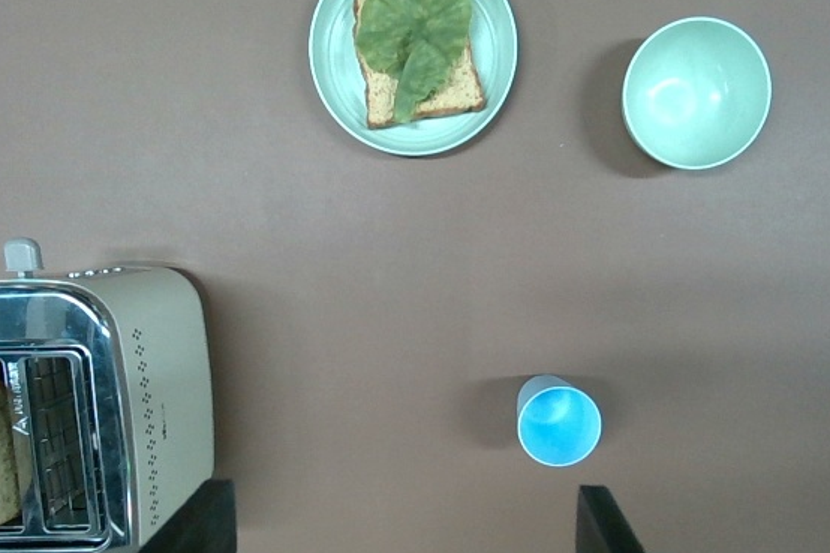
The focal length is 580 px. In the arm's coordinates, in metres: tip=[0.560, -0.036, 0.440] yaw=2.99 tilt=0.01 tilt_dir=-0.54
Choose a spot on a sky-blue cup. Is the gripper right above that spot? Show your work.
Sky-blue cup: pixel (561, 421)
Going straight down, the gripper lands at: (438, 321)
Offset right in the picture ≈ 0.123 m
Offset up in the picture ≈ -0.103 m
Picture right, in the arm's axes = (cos(yaw), sin(yaw)) = (cos(2.99), sin(2.99)) = (-0.989, 0.151)
Picture up, in the arm's axes = (-sin(yaw), cos(yaw)) = (-0.151, -0.989)
Move = offset right * picture right + offset up * picture up = 0.123 * (-0.989, 0.151) + (-0.103) * (-0.151, -0.989) = (-0.106, 0.120) m
Target = tip + move = (0.560, -0.036) + (-0.106, 0.120) = (0.454, 0.084) m
Distance to move = sqrt((-0.106)^2 + 0.120^2) = 0.160 m
Lined up (within 0.02 m)? 0.160 >= 0.02, so no
